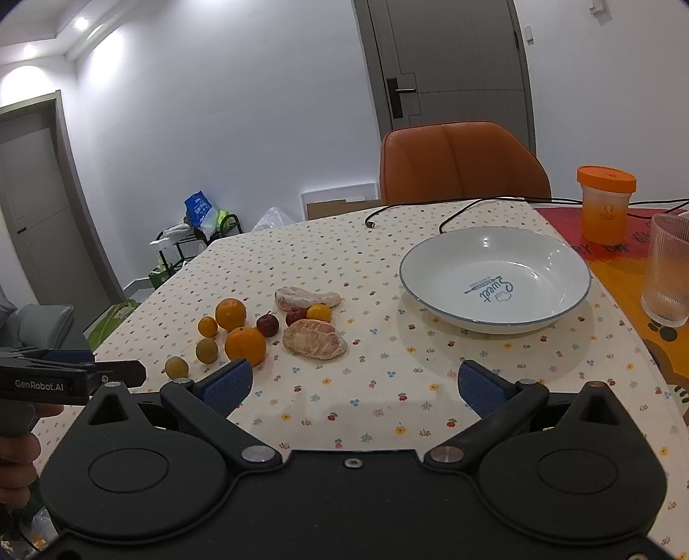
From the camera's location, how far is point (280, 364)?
30.3cm

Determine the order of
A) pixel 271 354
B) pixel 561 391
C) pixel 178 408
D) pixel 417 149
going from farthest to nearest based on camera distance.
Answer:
pixel 417 149 > pixel 271 354 > pixel 561 391 > pixel 178 408

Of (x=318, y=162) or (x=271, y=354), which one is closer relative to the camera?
(x=271, y=354)

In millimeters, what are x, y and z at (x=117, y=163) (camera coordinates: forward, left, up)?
(1909, 1877, 978)

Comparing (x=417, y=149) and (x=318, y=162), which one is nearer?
(x=417, y=149)

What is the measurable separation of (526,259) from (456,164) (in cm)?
50.1

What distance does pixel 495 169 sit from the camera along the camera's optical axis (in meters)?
0.753

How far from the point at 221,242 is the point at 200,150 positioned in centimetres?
154.9

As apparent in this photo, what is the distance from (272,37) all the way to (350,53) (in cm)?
48.2

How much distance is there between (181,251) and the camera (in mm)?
2199

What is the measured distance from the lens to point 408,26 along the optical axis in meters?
1.295

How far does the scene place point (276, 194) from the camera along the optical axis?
1.911m

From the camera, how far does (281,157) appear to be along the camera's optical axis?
1789mm

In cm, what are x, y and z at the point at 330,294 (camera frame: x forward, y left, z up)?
(37.6, 2.7, -1.0)

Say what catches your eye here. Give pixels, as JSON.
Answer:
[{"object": "white plate", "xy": [495, 321]}]

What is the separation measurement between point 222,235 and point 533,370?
6.330ft

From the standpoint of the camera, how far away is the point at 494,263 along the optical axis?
14.78 inches

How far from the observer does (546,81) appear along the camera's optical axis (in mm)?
1127
